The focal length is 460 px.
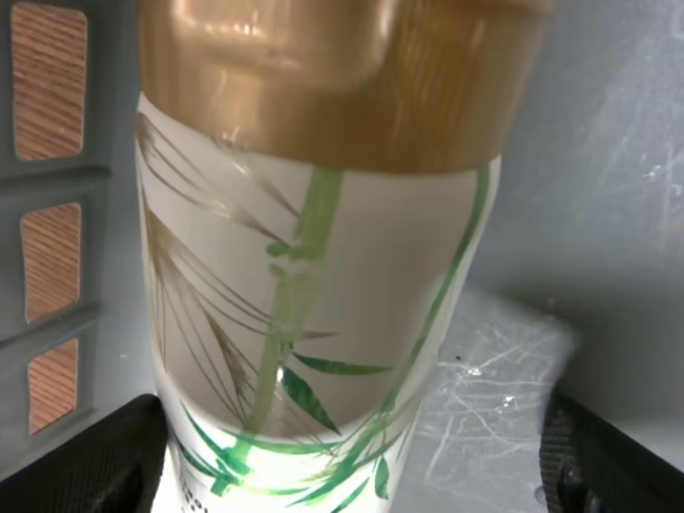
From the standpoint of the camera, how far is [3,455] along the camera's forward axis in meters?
0.11

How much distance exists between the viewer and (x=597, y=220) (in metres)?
0.08

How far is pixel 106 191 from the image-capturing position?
0.10 meters

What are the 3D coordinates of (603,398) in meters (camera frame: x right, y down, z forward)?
(0.053, 0.029, 0.092)

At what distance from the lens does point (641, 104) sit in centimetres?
7.2

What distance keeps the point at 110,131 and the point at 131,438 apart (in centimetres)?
6.1

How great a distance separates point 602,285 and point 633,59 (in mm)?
39

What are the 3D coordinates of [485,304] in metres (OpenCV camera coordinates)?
(0.029, 0.010, 0.093)

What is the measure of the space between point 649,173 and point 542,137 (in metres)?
0.02

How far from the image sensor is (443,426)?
0.354 feet

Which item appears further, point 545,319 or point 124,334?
point 124,334

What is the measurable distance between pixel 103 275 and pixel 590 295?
0.352ft

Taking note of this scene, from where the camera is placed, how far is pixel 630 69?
7.1 centimetres

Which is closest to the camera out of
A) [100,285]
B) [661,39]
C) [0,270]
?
[661,39]

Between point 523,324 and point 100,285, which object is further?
point 100,285

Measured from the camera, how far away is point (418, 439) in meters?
0.11

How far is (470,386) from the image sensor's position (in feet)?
0.33

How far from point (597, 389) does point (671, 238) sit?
0.03 meters

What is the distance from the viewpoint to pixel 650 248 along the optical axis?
79mm

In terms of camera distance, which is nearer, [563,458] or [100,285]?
[563,458]

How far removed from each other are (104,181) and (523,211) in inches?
3.41

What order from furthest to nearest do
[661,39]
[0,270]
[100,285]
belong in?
[100,285] > [0,270] > [661,39]

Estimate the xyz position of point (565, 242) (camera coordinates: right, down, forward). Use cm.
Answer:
(4.1, -0.2, 8.4)
